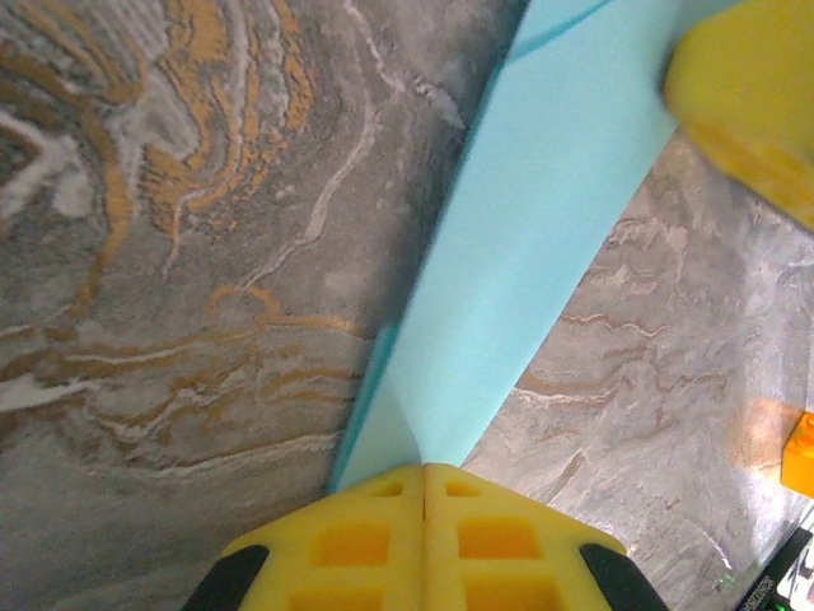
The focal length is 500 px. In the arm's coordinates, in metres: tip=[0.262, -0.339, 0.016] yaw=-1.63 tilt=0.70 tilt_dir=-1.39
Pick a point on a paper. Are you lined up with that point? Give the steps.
Paper: pixel (547, 217)
Spot straight below the gripper: (414, 489)
Gap right in the picture ≈ 0.028 m
Gap up in the picture ≈ 0.049 m
Picture right, in the arm's axes = (cos(yaw), sin(yaw)) = (cos(-1.63), sin(-1.63)) = (-0.059, -0.998)
Picture up, in the arm's axes = (-sin(yaw), cos(yaw)) = (0.998, -0.059)
Move = gap right × picture right + gap up × picture up = 0.028 × (-0.059, -0.998) + 0.049 × (0.998, -0.059) = (0.047, -0.031) m
New position = tip + move = (0.262, -0.339) + (0.047, -0.031) = (0.309, -0.370) m
Length of the move = √(0.047² + (-0.031)²) = 0.056 m
Lined up (within 0.02 m)? 0.056 ≥ 0.02, so no
